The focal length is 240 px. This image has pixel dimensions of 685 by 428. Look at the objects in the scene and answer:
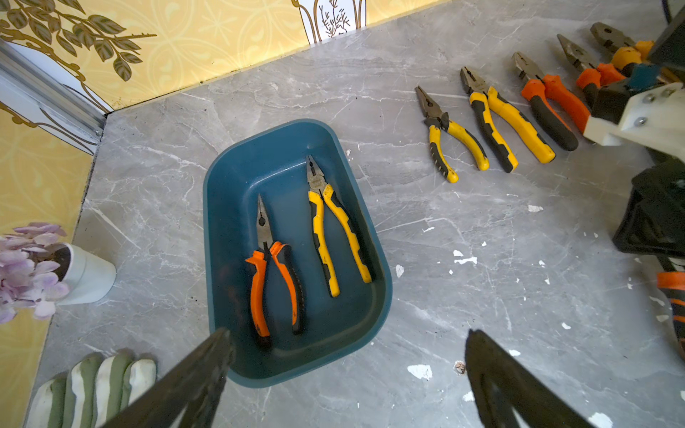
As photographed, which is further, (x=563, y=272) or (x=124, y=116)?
(x=124, y=116)

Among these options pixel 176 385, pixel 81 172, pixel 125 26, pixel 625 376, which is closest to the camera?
pixel 176 385

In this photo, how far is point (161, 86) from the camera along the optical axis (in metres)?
0.488

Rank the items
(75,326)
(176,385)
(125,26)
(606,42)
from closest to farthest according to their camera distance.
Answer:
(176,385), (75,326), (606,42), (125,26)

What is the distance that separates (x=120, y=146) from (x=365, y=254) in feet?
1.583

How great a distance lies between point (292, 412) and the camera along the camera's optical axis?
0.753 feet

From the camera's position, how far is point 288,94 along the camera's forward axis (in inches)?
16.37

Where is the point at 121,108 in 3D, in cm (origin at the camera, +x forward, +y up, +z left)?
(50.4, 19.5, 47.3)

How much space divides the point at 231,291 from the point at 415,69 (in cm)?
40.0

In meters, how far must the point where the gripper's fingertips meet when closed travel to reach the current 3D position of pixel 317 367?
0.114

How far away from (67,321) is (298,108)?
0.413 meters

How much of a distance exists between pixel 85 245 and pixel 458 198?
527 millimetres

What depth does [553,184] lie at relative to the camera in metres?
0.278

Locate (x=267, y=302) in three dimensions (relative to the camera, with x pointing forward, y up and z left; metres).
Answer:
(0.273, -0.103, 0.088)

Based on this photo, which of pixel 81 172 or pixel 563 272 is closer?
pixel 563 272

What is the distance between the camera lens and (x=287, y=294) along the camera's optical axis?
273mm

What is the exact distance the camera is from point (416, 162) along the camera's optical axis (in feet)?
1.049

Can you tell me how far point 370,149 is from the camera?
0.340 m

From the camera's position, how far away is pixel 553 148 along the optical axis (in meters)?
0.295

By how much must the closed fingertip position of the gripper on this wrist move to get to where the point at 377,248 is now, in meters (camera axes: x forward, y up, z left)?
(0.121, 0.015, -0.030)

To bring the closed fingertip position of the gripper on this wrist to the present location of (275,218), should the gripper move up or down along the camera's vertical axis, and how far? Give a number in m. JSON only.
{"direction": "up", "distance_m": 0.037}

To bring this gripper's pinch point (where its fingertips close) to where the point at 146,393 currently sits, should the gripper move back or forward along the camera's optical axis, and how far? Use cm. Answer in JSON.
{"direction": "back", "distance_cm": 3.0}

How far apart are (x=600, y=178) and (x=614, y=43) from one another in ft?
0.672

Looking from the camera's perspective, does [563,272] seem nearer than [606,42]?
Yes

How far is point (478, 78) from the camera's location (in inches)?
13.53

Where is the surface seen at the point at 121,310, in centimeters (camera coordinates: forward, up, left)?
(30.1, -12.3, 28.2)

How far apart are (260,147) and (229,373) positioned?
0.228 metres
